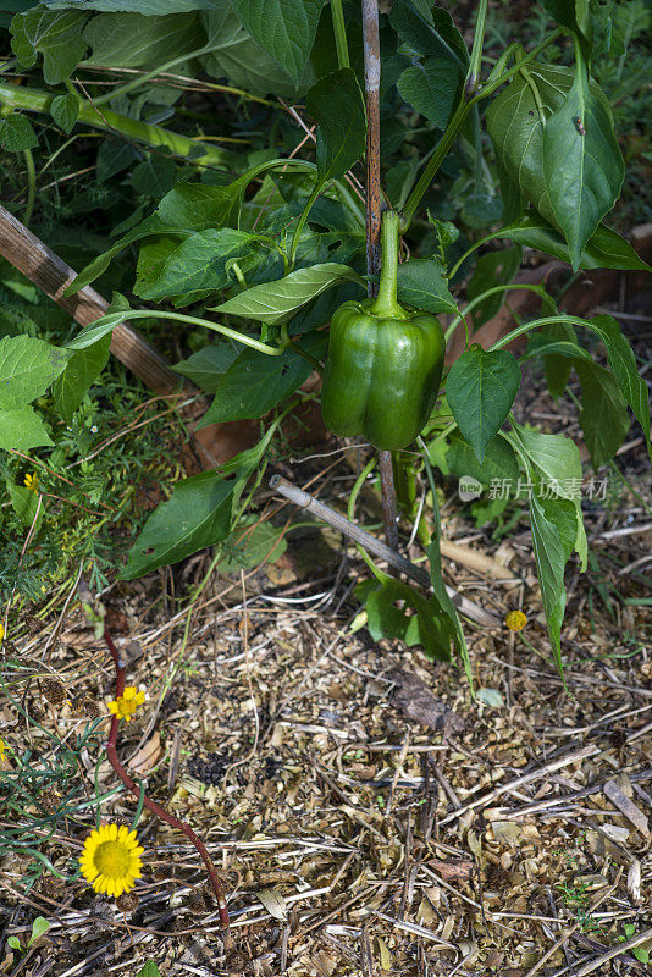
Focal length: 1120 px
The estimated depth of the green bell pepper from the camera is 28.2in.
The estimated depth of the green leaf at [580, 164] from the camera is 25.9in.
Measured from the camera, the plant stem at [148, 800] is 29.4in away.
Measured from the camera, the thin green stem at [192, 321] is 29.6in away.
The z-distance from the camera to the wooden stick at [377, 548] is 35.4in.
The spot at [409, 791] sits 34.2in from the camera.
The spot at [425, 833] has a depth from the camera of 32.8in.
